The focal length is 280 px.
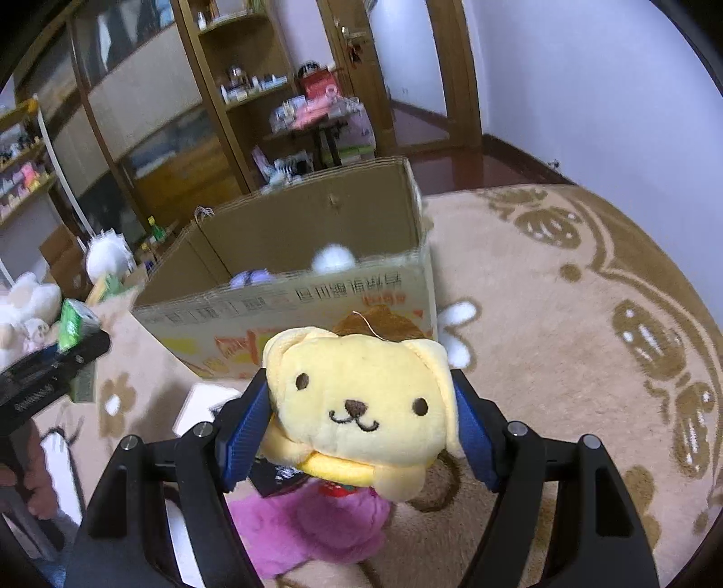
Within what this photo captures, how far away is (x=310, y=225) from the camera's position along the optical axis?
0.899 feet

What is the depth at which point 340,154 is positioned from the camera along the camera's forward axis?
130.6cm

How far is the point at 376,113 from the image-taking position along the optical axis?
4.989 feet

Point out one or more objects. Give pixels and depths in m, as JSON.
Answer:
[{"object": "white soft block", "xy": [203, 402], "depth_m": 0.178}, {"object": "yellow dog plush", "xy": [361, 402], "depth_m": 0.092}, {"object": "box", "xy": [293, 299], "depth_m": 0.149}, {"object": "pink plush", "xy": [311, 520], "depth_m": 0.113}, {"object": "dark tissue pack", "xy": [275, 479], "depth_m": 0.135}]

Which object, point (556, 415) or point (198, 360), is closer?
point (556, 415)

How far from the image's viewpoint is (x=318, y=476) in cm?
9.4

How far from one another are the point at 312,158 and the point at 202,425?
153.6cm

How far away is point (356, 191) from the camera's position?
246mm

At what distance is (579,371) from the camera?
0.159m

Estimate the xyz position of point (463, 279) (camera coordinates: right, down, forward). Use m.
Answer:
(0.098, -0.020, 0.254)

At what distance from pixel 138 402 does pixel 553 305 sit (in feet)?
1.521

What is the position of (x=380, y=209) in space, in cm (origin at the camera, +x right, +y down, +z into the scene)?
(1.9, -8.7, 25.6)

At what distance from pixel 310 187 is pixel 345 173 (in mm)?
36

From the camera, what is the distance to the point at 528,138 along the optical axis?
1218 mm

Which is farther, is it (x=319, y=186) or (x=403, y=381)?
(x=319, y=186)

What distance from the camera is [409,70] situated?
5.150 feet

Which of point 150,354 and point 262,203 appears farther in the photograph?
point 150,354

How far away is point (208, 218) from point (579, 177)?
1.479m
